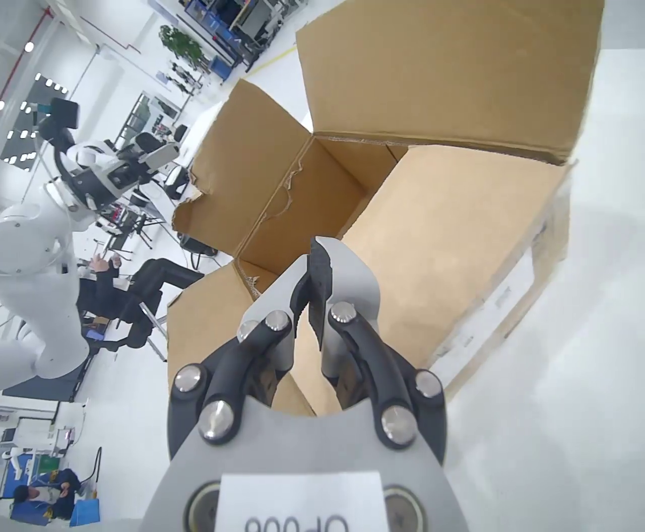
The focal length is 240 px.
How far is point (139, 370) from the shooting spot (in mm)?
2723

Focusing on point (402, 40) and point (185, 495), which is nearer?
point (185, 495)

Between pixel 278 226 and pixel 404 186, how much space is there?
23.5 centimetres

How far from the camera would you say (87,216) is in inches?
13.07

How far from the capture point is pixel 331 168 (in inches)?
15.28

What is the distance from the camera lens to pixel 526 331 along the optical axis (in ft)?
0.749

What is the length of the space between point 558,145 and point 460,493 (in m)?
0.314

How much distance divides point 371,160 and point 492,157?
0.533 ft

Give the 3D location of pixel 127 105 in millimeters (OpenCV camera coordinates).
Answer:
(-4296, -3630, 5406)

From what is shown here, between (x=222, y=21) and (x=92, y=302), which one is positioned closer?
(x=92, y=302)

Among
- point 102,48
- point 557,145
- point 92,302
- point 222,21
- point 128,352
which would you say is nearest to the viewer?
point 557,145

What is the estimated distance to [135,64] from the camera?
205.20 inches

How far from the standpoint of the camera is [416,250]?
0.168 m

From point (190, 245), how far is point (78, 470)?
11.612ft

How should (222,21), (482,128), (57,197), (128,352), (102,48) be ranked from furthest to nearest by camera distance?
(102,48)
(222,21)
(128,352)
(57,197)
(482,128)

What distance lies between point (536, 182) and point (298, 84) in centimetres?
309.4

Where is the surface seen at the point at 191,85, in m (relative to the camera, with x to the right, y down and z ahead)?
(-2.845, -4.145, 5.567)

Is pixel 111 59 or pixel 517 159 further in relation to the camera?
pixel 111 59

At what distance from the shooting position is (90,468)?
2629 millimetres

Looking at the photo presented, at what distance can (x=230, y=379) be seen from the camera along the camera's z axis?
0.066 meters

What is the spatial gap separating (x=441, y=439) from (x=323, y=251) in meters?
0.079

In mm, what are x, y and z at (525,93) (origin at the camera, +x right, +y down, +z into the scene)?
(124, -96, 125)

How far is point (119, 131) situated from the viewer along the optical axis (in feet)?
17.305
